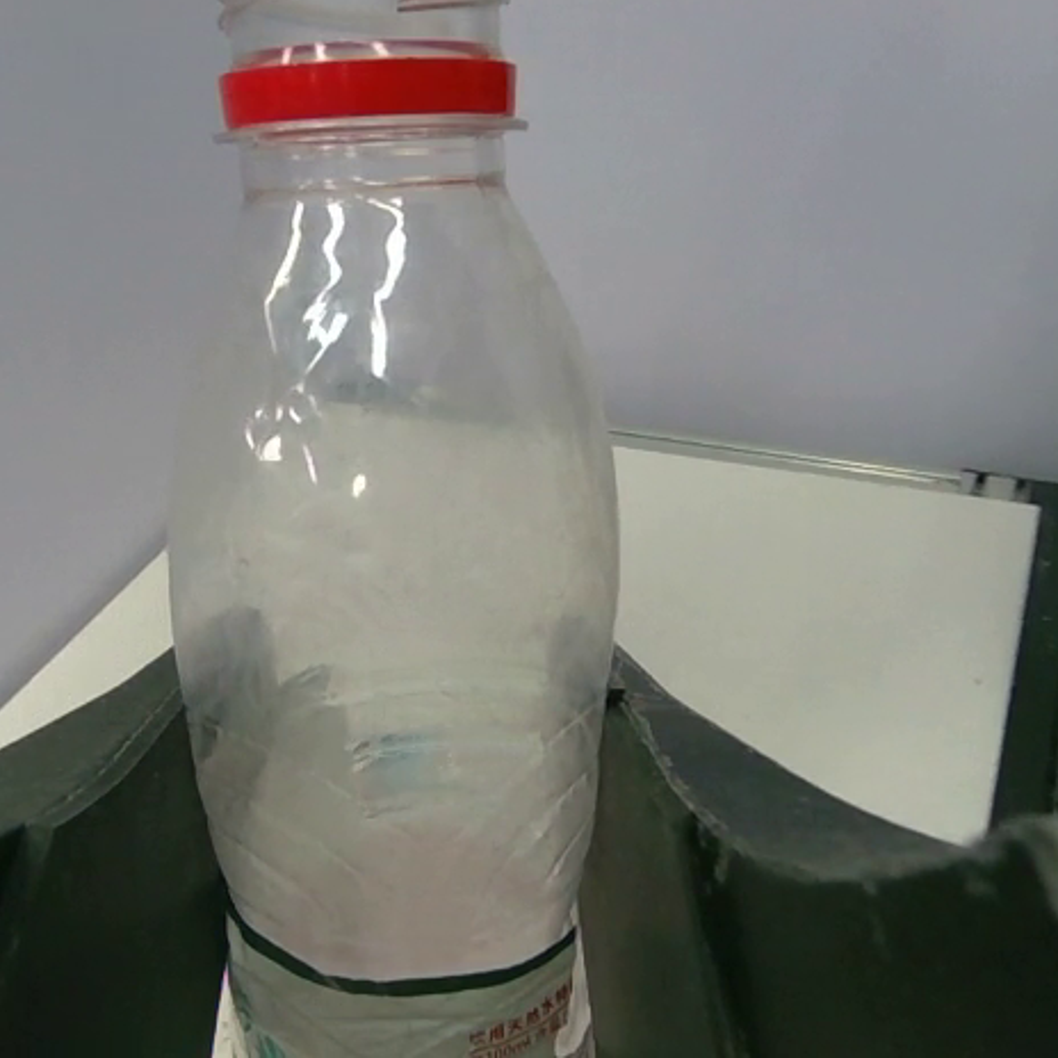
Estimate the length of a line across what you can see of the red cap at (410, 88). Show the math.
True size ≈ 2.8 cm
Opposite edges: (222, 97), (513, 84)
Size in pixels = sqrt((513 - 222)^2 + (97 - 84)^2) = 291 px
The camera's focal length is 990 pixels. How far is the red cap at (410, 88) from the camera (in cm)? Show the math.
Distance = focal length * true size / size in pixels = 990 * 2.8 / 291 = 9.5 cm
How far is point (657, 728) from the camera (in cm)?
9.8
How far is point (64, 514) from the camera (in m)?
0.832
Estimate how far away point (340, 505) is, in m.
0.095
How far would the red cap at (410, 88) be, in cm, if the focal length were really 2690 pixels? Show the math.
Distance = focal length * true size / size in pixels = 2690 * 2.8 / 291 = 25.9 cm
